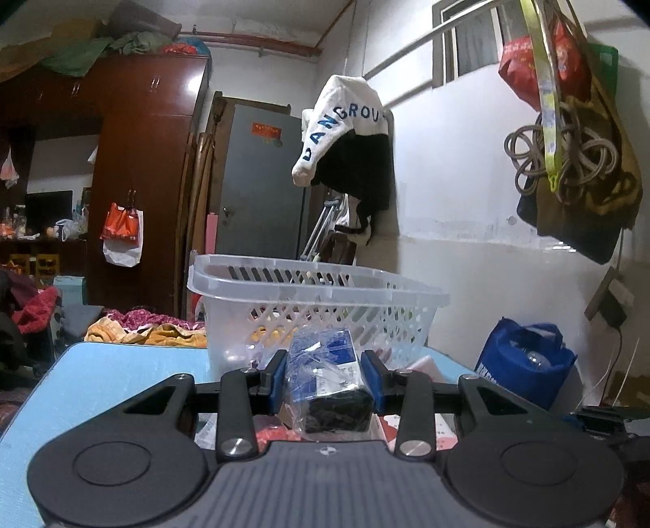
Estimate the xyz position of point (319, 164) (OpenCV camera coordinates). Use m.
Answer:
(-0.021, -0.534, 1.233)

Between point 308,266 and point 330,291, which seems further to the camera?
point 308,266

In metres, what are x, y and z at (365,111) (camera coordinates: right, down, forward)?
(0.206, -0.881, 1.324)

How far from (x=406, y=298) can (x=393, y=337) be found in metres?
0.049

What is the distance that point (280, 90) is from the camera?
2.614 m

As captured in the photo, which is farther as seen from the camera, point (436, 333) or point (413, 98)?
point (413, 98)

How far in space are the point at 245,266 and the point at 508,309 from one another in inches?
29.80

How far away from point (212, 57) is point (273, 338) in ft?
10.905

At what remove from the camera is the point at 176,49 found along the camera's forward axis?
170.7 centimetres

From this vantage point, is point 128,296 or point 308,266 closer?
point 308,266

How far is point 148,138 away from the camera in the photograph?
6.074 ft

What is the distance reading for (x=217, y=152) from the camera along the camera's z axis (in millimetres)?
2512

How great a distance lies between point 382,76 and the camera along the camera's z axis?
4.736 feet

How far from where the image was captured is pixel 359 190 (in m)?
1.306

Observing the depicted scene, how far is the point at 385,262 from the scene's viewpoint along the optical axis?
56.74 inches

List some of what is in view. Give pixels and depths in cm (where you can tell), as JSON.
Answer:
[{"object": "white holey plastic basket", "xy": [321, 312], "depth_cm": 27.4}, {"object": "blue plastic-wrapped pack", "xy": [327, 384]}]

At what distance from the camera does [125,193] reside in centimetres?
188.8

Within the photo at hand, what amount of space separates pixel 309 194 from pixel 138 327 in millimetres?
2150
